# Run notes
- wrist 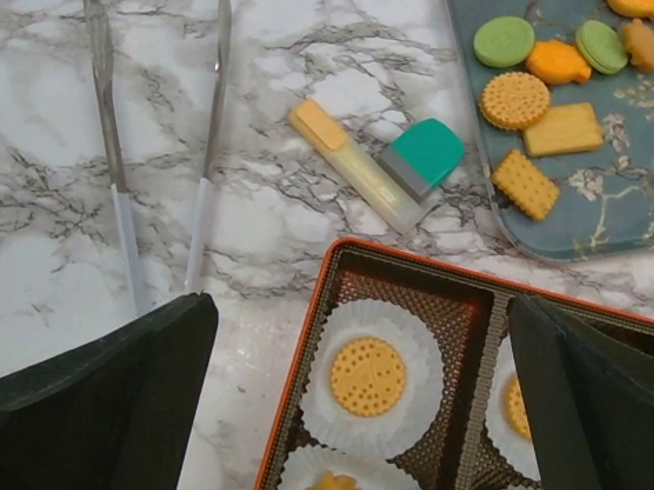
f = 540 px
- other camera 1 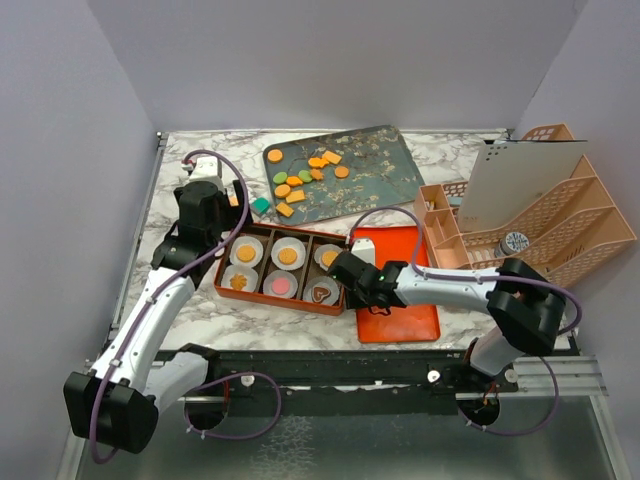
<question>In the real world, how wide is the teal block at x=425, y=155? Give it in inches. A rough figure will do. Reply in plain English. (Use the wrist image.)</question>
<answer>Somewhere near 2 in.</answer>
